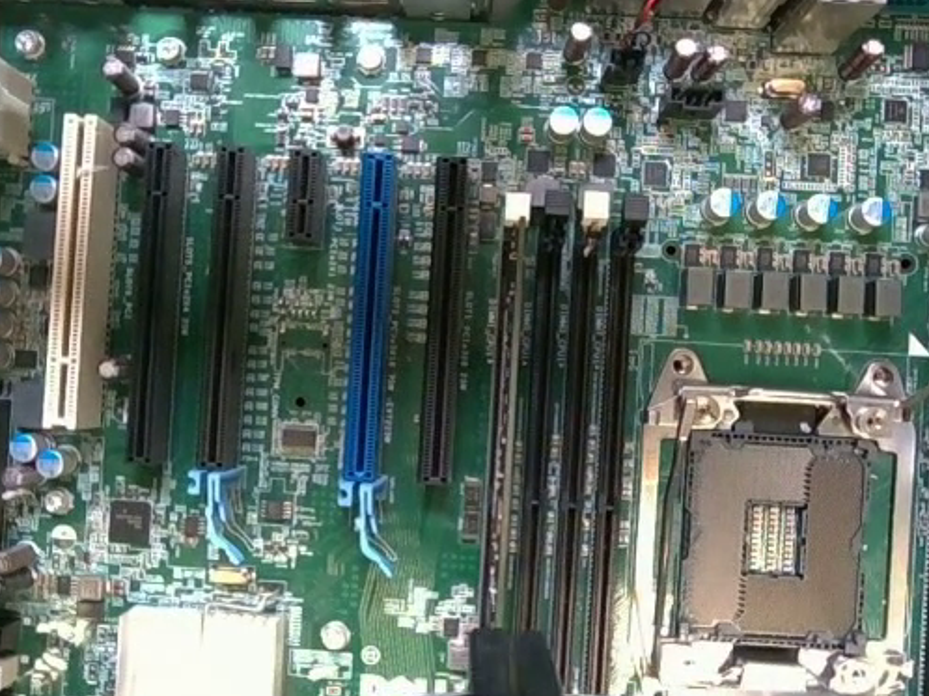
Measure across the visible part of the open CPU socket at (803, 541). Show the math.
Real span: about 7.7 cm
Opposite edges: (636, 532), (908, 548)
Span in the image = sqrt((908 - 636)^2 + (548 - 532)^2) = 272 px
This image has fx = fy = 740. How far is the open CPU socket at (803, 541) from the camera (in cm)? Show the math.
Distance from the camera = focal length * real span / span in the image = 740 * 7.7 / 272 = 20.9 cm
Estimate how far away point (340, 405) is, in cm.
21.1
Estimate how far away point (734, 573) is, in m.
0.206
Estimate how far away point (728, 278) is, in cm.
20.2
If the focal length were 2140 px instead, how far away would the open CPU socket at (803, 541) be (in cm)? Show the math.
Distance from the camera = focal length * real span / span in the image = 2140 * 7.7 / 272 = 60.6 cm
